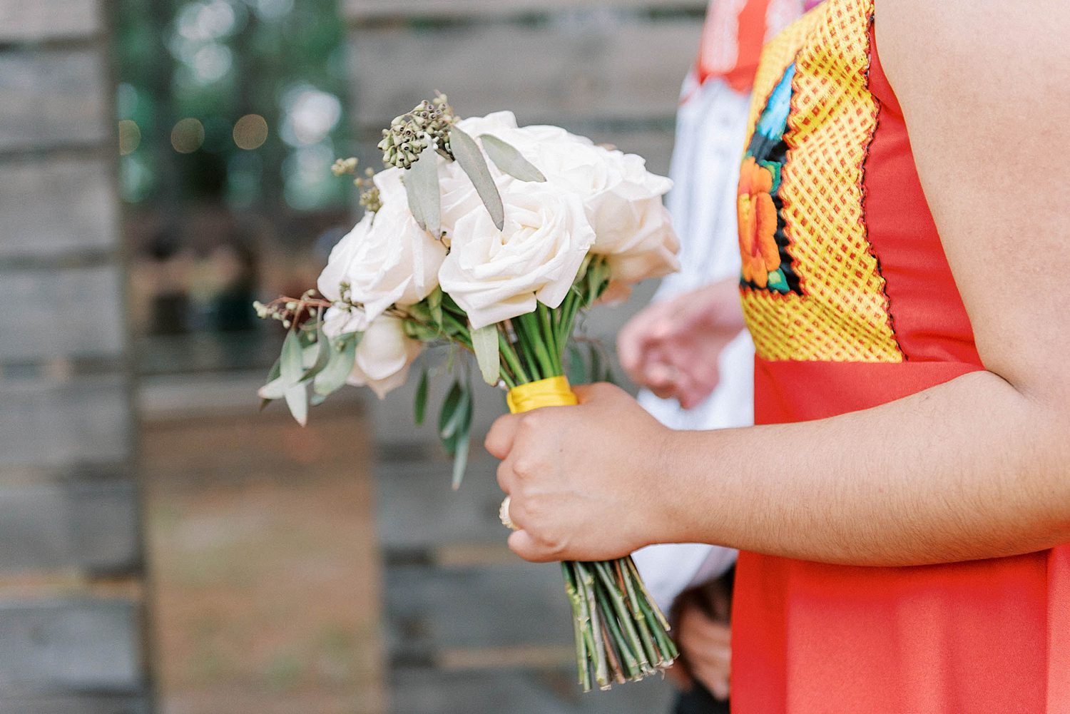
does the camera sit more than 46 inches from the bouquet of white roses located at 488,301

No

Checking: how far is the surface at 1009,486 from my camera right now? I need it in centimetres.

About 67.8 centimetres from the camera.

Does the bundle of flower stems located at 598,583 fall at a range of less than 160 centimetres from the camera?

Yes

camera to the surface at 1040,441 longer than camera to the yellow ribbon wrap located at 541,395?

No

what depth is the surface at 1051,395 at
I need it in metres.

Roughly 0.657 metres from the viewpoint.

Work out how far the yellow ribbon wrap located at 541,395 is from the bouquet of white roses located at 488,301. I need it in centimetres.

Somewhere around 9.1 centimetres.

